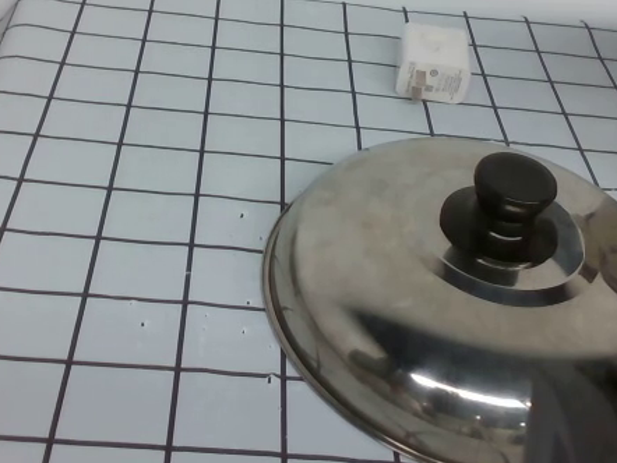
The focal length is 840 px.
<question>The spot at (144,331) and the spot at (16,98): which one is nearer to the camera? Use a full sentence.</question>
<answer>Between the spot at (144,331) and the spot at (16,98), the one closer to the camera is the spot at (144,331).</answer>
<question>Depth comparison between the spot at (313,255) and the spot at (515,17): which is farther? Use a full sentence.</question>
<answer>Seen from the camera, of the spot at (313,255) and the spot at (515,17) the further one is the spot at (515,17).</answer>
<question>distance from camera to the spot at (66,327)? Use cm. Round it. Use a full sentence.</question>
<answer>The estimated depth of the spot at (66,327) from the camera is 39 centimeters.</answer>
